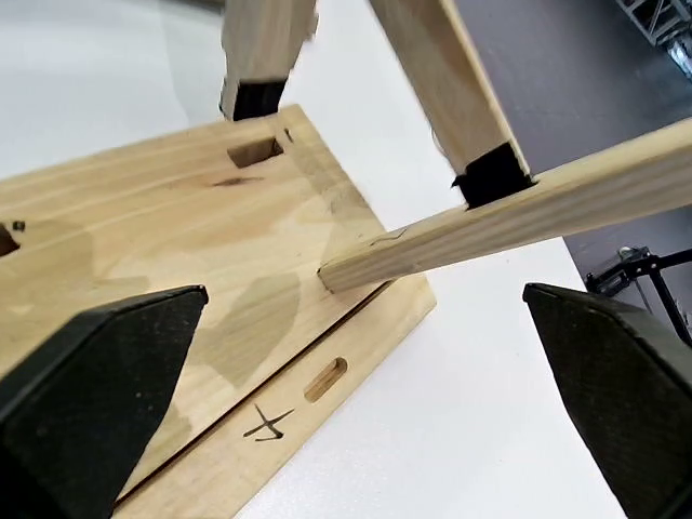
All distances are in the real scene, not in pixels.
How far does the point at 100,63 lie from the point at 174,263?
15.1cm

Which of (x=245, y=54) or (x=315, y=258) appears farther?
(x=315, y=258)

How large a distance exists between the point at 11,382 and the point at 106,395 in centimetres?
1.4

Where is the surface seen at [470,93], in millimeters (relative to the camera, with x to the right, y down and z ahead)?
(43, -69, 124)

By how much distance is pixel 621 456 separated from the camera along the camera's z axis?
2.44 inches

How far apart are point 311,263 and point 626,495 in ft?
0.562

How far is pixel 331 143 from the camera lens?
0.280 m

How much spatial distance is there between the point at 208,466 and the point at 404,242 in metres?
0.135

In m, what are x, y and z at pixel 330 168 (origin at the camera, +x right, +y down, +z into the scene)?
(-0.019, -0.077, 0.235)

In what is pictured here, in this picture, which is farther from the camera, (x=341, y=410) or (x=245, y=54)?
(x=341, y=410)

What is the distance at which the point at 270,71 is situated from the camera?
0.158 meters

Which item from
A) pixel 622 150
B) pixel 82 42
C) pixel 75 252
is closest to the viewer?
pixel 622 150

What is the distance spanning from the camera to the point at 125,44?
0.708 feet

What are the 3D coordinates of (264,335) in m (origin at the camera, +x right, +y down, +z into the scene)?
(-0.050, 0.032, 0.176)

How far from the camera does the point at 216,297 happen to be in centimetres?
16.9

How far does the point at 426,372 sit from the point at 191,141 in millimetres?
226

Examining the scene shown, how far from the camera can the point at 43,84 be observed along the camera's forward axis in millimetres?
185

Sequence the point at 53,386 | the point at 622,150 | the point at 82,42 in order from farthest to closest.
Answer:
the point at 82,42, the point at 622,150, the point at 53,386

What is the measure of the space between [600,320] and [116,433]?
98 millimetres

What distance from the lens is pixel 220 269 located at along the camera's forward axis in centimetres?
17.4

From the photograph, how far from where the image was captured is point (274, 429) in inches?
6.51

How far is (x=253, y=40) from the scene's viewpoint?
5.57 inches
